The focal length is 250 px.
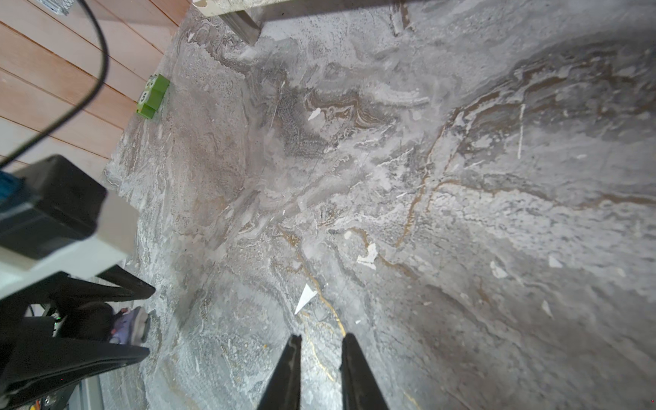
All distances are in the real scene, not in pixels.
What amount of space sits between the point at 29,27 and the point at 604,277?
776 millimetres

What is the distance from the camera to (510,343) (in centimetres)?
10.4

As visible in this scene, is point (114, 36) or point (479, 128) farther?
point (114, 36)

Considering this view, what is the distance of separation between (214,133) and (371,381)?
0.29 meters

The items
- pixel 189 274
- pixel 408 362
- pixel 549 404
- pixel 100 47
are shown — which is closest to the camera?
pixel 549 404

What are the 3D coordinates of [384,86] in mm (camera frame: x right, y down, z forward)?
(39, -77, 177)

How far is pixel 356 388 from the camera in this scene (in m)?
0.07

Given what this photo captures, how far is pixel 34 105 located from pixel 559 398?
0.78 m

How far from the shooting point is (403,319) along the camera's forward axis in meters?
0.13

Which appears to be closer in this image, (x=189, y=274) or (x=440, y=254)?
(x=440, y=254)

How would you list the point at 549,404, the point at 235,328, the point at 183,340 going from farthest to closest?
the point at 183,340 → the point at 235,328 → the point at 549,404

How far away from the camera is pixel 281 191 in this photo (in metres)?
0.20

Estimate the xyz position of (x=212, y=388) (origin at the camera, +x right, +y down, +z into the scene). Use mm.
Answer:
(-84, 124, 181)

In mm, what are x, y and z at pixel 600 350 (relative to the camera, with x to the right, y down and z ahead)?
(96, 48, 91)

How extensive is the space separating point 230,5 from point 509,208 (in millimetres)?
264

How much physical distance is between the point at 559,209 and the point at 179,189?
0.34m

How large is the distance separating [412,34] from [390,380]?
19.3 centimetres

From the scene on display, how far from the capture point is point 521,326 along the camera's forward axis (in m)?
0.10

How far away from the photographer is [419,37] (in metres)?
0.17

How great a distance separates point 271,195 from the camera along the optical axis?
0.21 metres

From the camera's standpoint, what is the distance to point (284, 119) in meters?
0.23

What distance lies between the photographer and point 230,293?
0.20 m

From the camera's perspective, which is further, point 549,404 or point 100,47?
point 100,47
